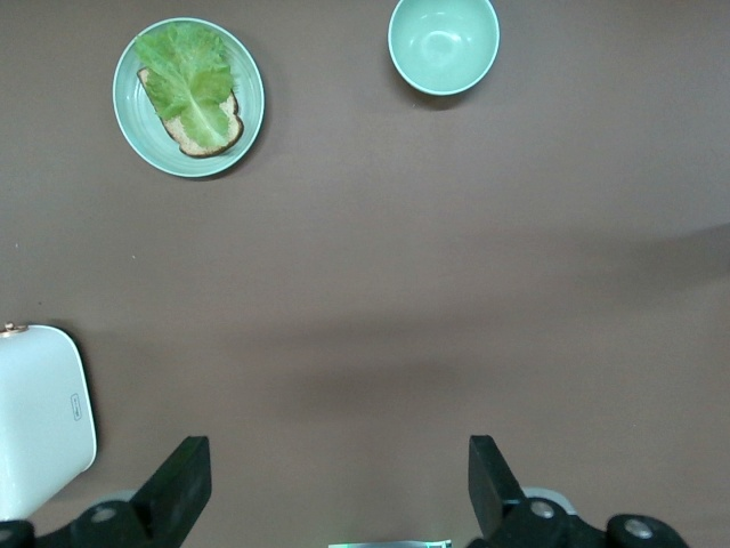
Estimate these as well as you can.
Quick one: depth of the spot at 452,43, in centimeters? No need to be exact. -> approximately 57 cm
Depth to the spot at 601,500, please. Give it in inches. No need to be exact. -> approximately 27 in
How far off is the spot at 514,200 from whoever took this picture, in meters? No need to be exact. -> approximately 0.61 m
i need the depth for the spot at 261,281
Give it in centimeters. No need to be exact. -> approximately 63 cm
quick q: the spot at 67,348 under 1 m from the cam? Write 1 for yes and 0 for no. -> 1
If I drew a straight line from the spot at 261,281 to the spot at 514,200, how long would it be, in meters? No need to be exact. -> approximately 0.37 m
